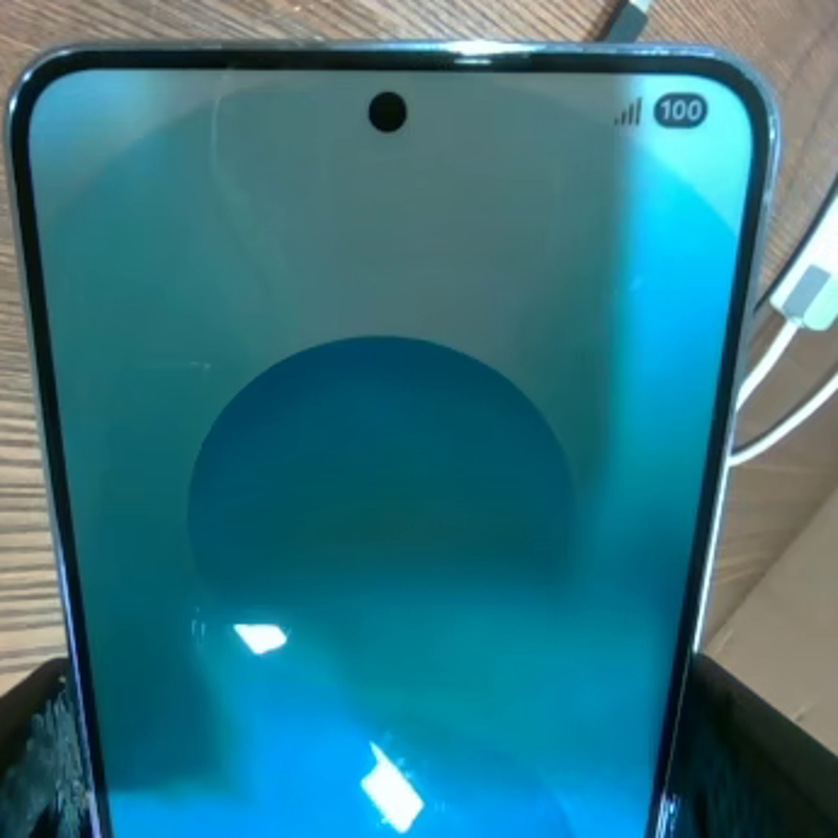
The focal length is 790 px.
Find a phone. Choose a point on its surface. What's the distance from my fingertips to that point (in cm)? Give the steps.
Where the fingertips would meet: at (370, 700), depth: about 9.5 cm
Phone: at (389, 251), depth: about 7.4 cm
Forward = object depth - fingertip depth = 7.4 - 9.5 = -2.1 cm
Right of the fingertips: about 0.2 cm
Down from the fingertips: about -5.0 cm
Total distance = sqrt(forward^2 + right^2 + down^2) = sqrt((-2.1)^2 + 0.2^2 + (-5.0)^2) = 5.4 cm
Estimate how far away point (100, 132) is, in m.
0.071
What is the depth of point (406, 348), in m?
0.077
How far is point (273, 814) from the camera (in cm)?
9.4
